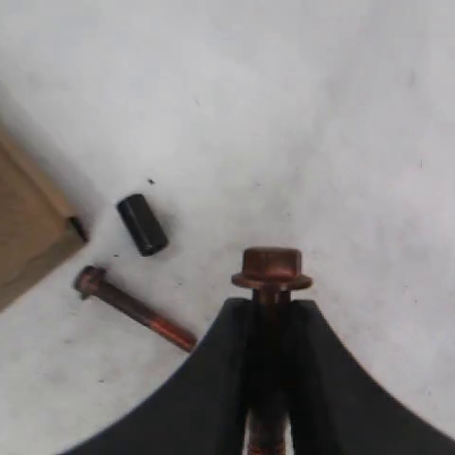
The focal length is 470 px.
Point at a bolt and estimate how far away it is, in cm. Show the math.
Pixel: (91, 283)
Edges: (78, 276), (191, 333)
Apparent span = √((191 - 78)² + (333 - 276)²) = 127 px
Real span ≈ 6.9 cm
Distance = focal length · real span / apparent span = 470 · 6.9 / 127 = 25.5 cm
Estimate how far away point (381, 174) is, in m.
0.304
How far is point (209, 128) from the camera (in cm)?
30.0
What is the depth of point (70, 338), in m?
0.258
